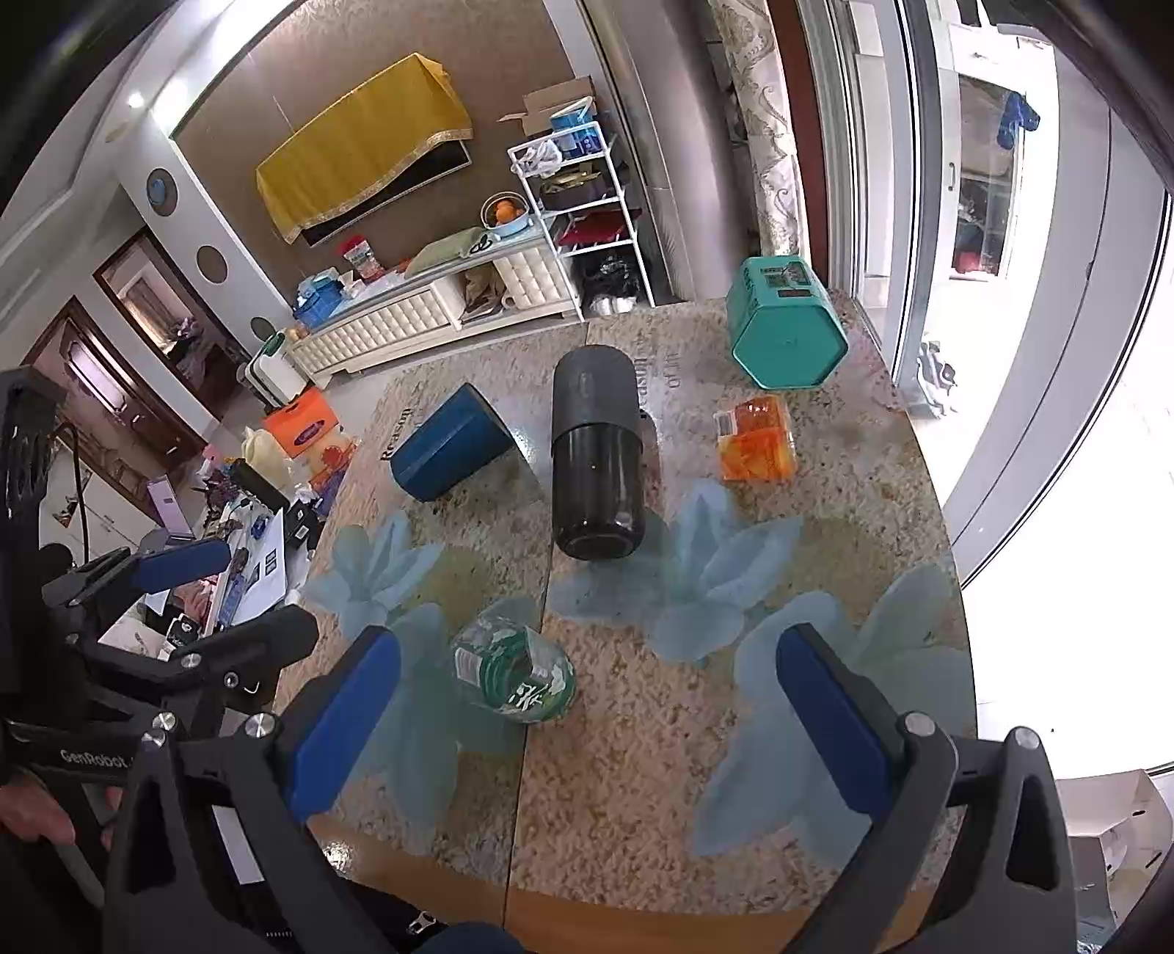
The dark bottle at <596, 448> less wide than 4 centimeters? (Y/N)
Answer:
N.
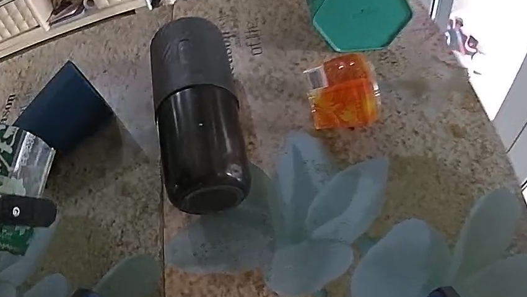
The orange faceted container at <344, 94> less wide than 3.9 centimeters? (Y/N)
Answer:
N.
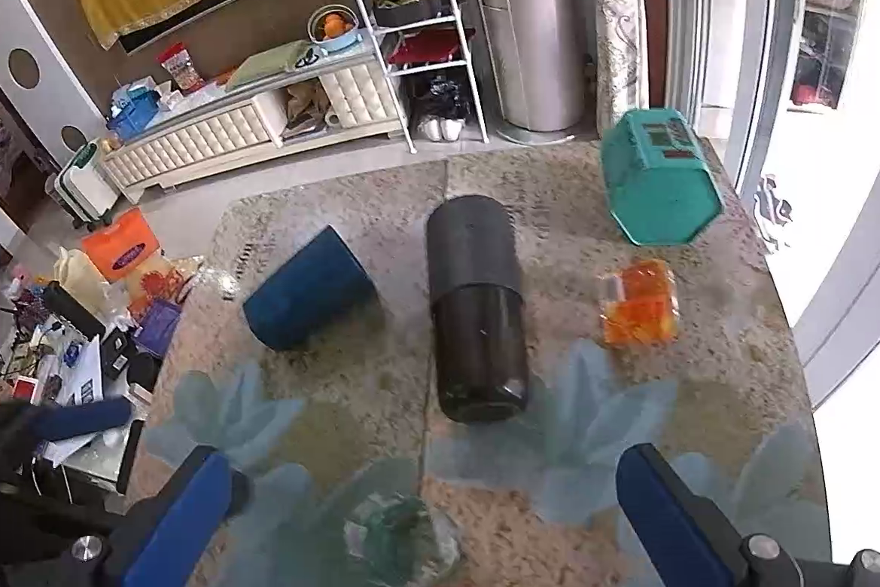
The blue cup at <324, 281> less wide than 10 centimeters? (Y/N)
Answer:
Y.
